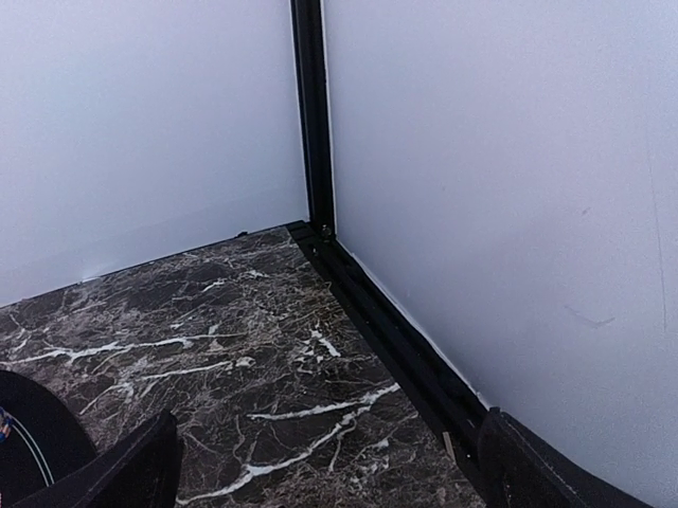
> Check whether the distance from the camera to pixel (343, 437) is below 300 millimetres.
Yes.
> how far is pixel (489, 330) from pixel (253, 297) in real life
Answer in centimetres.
22.9 centimetres.
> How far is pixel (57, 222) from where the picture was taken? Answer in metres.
0.390 metres.
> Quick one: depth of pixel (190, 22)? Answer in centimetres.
35.0 centimetres.
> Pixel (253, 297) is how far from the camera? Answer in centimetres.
36.6 centimetres.
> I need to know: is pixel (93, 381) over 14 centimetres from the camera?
Yes.
